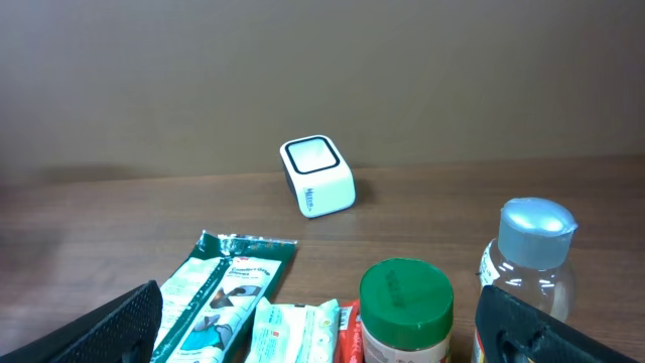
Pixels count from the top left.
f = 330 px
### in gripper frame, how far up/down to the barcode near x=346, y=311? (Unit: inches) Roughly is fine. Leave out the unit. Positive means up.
-7

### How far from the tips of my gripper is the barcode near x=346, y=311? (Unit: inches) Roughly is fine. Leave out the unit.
9

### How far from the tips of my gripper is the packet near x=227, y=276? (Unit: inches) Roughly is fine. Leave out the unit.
12

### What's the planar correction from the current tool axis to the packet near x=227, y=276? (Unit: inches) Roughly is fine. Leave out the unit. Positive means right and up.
[-4, -7]

